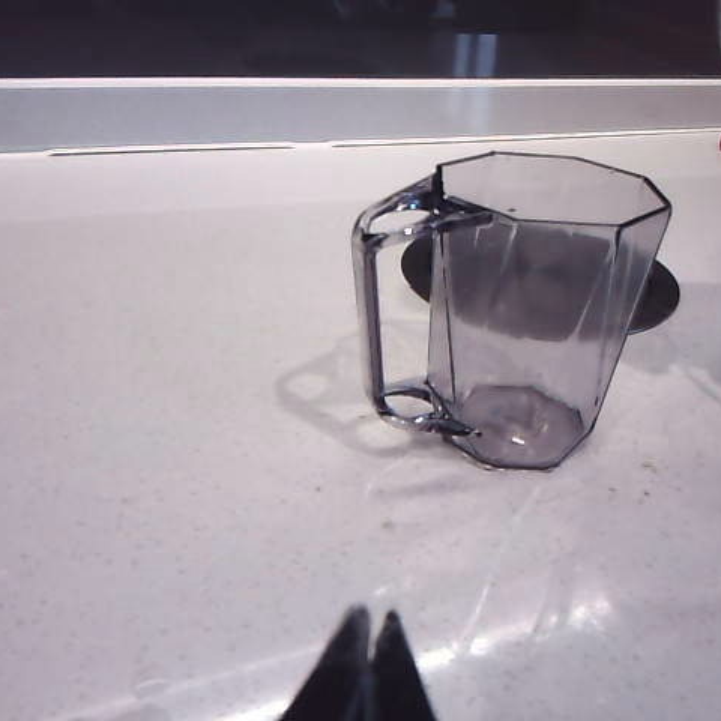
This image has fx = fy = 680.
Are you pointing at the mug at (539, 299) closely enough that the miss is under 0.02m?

no

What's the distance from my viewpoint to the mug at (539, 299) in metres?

about 0.218m

